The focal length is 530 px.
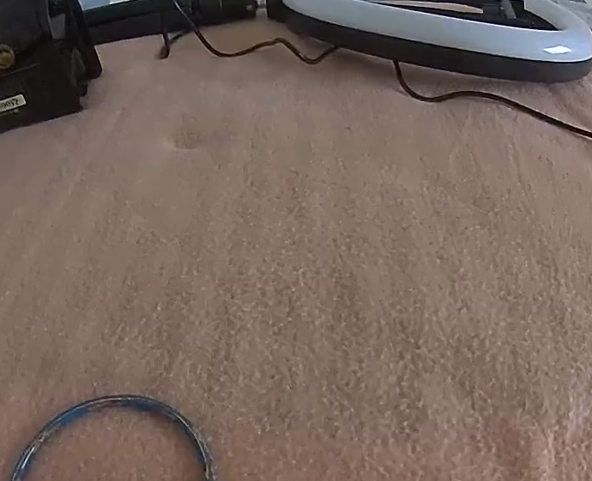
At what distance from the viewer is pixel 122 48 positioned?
1.302 feet

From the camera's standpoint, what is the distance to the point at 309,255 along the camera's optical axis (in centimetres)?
21.2

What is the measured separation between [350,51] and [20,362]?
0.966ft

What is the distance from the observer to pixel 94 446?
5.99 inches

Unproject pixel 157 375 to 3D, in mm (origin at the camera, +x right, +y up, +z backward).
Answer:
(-47, -46, -172)

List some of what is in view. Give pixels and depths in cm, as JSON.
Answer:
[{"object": "pink blanket", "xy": [381, 282], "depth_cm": 20.0}]

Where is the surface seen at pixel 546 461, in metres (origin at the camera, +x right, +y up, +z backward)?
(0.083, -0.065, -0.146)

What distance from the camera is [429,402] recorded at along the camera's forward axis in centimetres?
16.3

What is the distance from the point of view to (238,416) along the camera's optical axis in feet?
0.53

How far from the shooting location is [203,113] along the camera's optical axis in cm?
30.4

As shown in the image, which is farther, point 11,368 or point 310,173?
point 310,173

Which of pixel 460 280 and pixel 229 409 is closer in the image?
pixel 229 409

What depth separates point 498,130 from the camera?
11.17 inches

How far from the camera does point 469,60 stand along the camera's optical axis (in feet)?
1.00

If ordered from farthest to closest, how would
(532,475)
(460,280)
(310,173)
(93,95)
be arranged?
(93,95) > (310,173) > (460,280) > (532,475)

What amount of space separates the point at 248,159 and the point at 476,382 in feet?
0.51

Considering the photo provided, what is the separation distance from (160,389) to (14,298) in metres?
0.09

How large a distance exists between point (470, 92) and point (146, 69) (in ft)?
0.73
